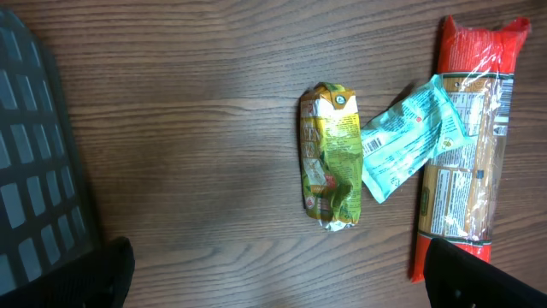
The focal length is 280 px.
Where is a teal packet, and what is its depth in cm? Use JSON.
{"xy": [416, 131], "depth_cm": 29.1}
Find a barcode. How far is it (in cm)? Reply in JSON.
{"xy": [373, 145], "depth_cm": 29.8}
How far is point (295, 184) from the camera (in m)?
0.315
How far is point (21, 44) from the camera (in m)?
0.207
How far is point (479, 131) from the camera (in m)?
0.290
